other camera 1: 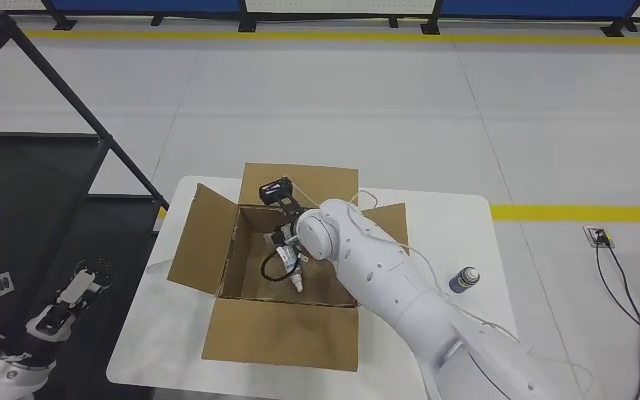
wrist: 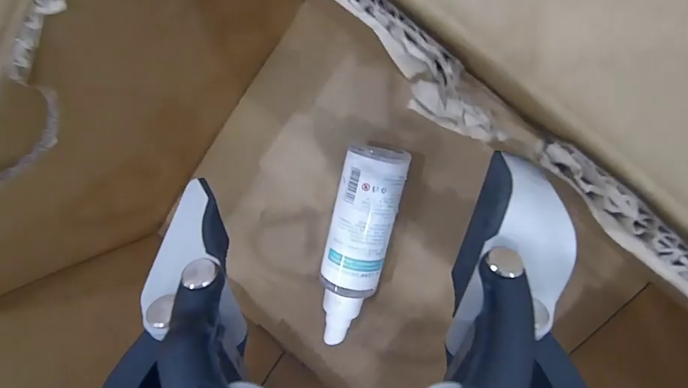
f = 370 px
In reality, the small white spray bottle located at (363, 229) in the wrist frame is 3.8 centimetres wide.
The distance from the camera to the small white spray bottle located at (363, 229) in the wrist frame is 22.2 centimetres.
